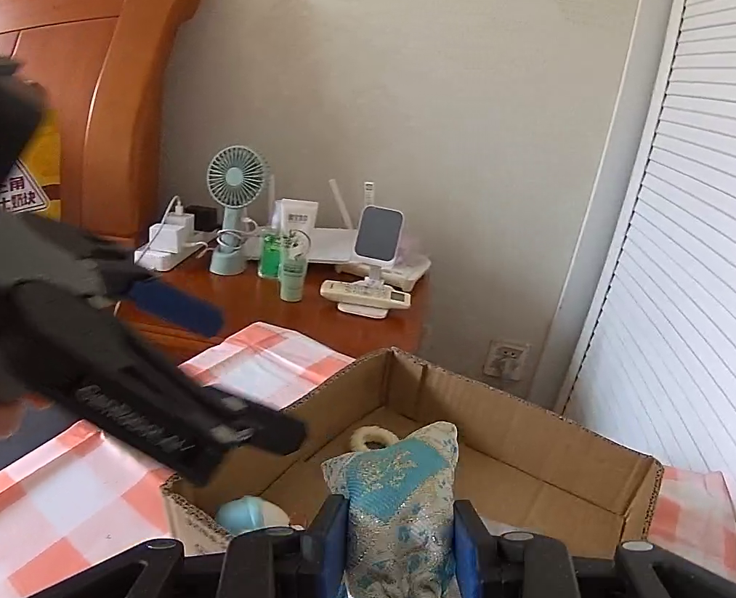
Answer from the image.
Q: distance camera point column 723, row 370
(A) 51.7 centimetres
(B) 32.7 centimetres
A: A
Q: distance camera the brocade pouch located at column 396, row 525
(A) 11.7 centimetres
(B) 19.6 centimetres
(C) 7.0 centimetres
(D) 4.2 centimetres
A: A
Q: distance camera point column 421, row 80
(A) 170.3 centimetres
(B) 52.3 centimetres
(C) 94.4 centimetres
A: C
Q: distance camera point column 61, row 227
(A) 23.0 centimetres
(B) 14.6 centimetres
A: A
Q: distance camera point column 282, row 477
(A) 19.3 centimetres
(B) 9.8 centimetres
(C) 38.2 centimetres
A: C
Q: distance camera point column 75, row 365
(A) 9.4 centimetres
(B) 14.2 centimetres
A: B
